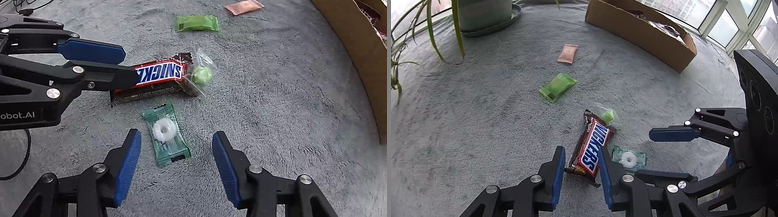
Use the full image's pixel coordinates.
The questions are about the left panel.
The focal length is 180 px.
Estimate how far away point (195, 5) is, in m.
0.206
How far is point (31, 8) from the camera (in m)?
0.319
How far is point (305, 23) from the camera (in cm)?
17.4
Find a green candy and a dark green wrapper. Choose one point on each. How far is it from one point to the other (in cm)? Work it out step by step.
Green candy: pixel (202, 74), depth ≈ 14.6 cm
Dark green wrapper: pixel (166, 133), depth ≈ 13.3 cm
Offset across the image ≈ 5.5 cm
Depth offset = 14.6 - 13.3 = 1.3 cm
Straight-line distance = √(offset across the image² + depth offset²) = √(5.5² + 1.3²) = 5.7 cm
